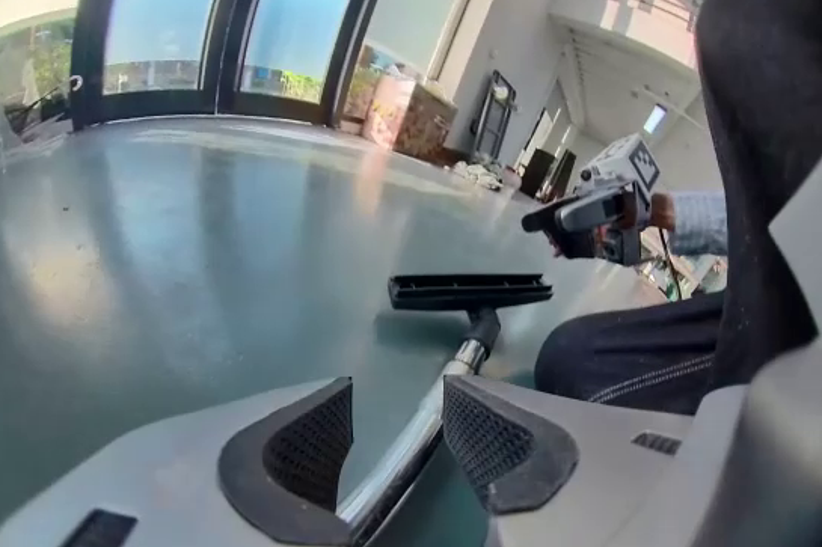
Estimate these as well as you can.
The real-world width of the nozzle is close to 5.3 cm.
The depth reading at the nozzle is 29.0 cm.
